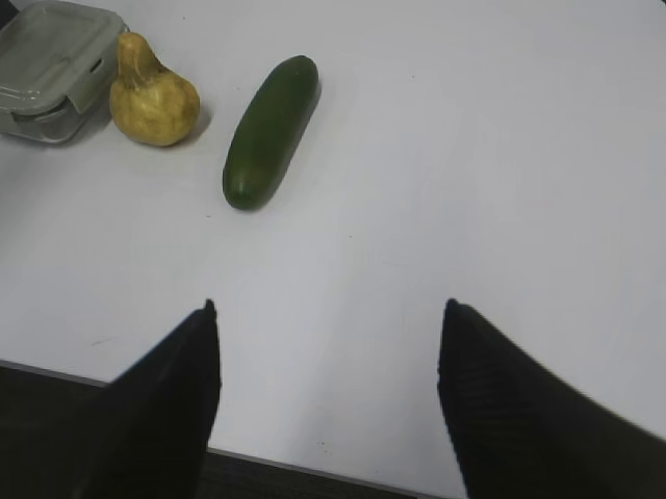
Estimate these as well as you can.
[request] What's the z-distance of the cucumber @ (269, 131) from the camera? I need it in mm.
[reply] 418 millimetres
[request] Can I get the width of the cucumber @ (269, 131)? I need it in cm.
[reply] 5.5 centimetres
